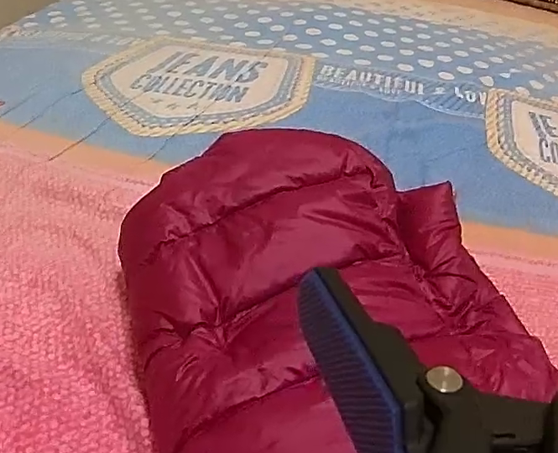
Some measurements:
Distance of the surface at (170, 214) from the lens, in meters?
0.328 meters.
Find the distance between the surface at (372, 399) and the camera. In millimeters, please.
87 millimeters.
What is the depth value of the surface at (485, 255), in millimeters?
457 millimeters.
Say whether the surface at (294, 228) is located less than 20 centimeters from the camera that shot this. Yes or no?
No.
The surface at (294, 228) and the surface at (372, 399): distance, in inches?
8.9 inches.
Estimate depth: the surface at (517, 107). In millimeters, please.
731 millimeters.
